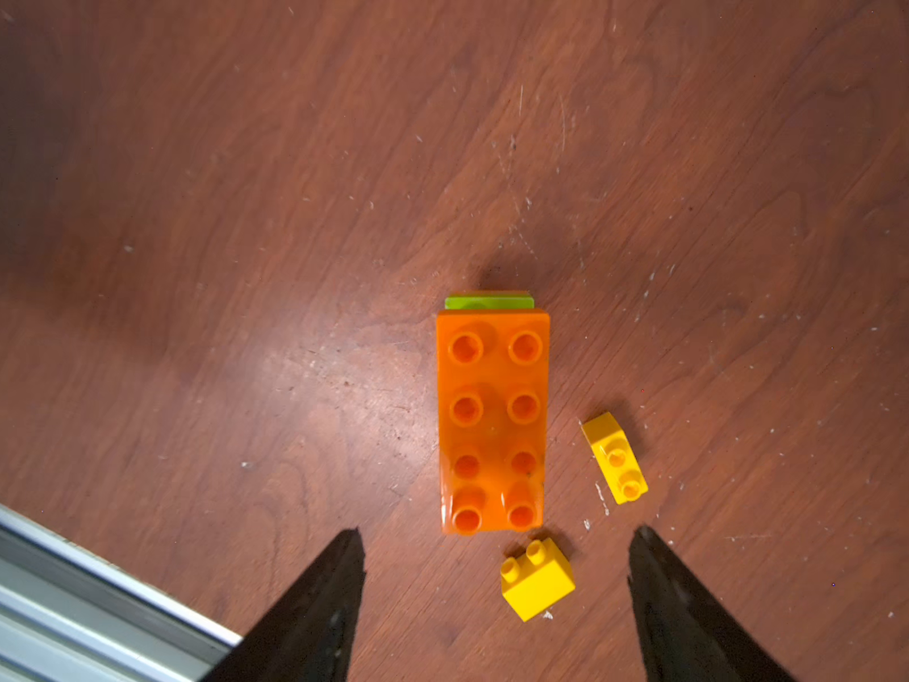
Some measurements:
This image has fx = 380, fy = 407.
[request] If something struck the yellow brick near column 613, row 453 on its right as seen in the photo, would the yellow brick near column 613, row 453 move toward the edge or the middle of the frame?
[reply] the middle
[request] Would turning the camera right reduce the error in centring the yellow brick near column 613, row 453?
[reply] yes
